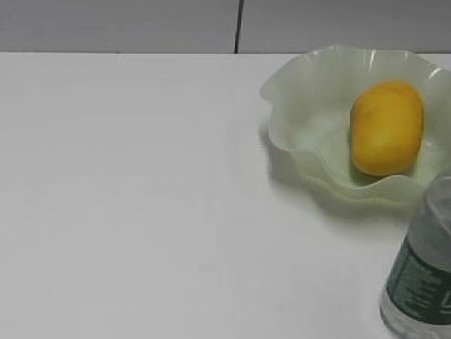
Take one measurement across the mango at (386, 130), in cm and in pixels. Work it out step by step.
Physical size ≈ 6.1 cm
Endpoints: (349, 130), (422, 130)
Size in pixels = 422 - 349 = 73 px
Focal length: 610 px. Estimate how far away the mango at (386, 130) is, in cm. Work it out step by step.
Depth = focal length × physical size / size in pixels = 610 × 6.1 / 73 = 51.0 cm
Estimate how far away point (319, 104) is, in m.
0.600
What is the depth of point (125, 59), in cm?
67.7
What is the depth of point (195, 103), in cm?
62.4
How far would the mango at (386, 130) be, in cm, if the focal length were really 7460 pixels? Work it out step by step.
Depth = focal length × physical size / size in pixels = 7460 × 6.1 / 73 = 623.4 cm
